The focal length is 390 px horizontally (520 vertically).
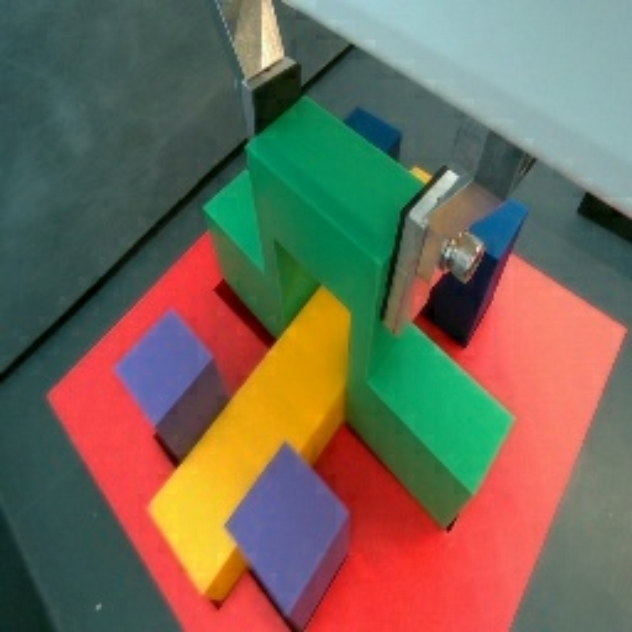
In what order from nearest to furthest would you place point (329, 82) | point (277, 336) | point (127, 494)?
point (127, 494)
point (277, 336)
point (329, 82)

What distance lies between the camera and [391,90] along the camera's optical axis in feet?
1.341

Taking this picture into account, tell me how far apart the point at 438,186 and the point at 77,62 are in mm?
321

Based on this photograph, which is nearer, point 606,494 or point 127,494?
point 127,494

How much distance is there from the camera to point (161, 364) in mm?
155

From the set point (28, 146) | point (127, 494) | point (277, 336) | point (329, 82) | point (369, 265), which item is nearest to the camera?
point (369, 265)

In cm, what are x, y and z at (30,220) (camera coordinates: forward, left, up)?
(29.0, 21.1, 5.6)

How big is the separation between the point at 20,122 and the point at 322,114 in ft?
0.882

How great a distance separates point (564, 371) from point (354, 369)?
0.401 ft

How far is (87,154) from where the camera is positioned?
1.012 ft

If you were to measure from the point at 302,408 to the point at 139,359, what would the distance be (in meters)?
0.070

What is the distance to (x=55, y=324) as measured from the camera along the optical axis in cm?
31.0

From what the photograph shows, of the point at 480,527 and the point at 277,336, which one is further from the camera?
the point at 277,336

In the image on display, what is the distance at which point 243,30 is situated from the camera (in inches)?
5.02

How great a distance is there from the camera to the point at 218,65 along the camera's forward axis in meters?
0.362

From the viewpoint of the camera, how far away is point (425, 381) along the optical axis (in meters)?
0.156

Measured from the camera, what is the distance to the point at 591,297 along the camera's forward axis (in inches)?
11.05

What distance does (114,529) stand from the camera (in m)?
0.235

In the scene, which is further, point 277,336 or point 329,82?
point 329,82

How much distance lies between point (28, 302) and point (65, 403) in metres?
0.119

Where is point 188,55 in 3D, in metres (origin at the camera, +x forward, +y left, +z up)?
(0.347, 0.108, 0.179)

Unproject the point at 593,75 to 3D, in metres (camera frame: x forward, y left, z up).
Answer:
(0.048, -0.036, 0.023)

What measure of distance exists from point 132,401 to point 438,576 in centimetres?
16.7
